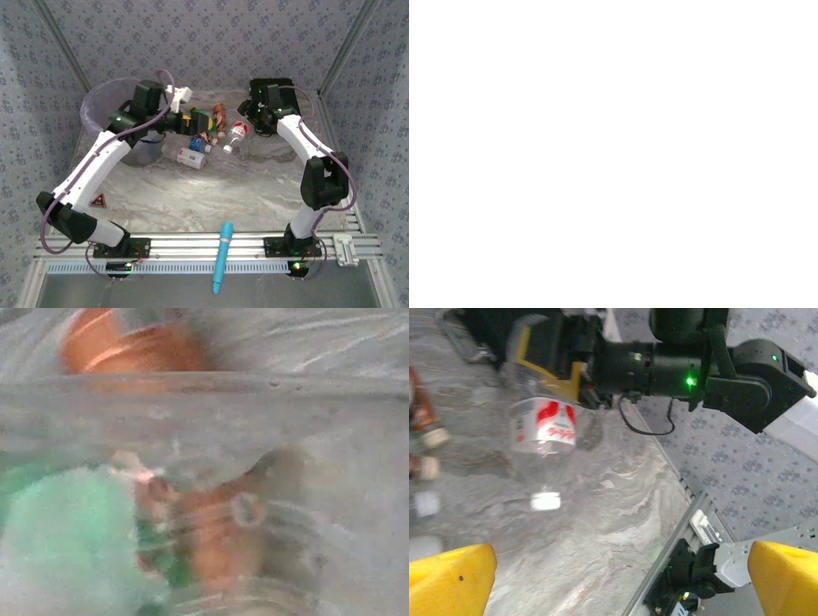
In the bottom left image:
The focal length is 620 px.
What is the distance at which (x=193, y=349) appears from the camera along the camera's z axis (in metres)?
0.28

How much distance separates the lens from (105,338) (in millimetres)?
261

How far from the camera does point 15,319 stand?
399 mm

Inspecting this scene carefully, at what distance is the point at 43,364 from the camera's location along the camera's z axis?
0.38 meters

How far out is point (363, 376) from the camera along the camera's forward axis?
0.26 m

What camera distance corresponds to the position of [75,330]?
26.7 cm

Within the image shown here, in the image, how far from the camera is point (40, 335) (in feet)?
1.26

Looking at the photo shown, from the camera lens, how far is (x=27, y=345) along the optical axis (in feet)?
1.28
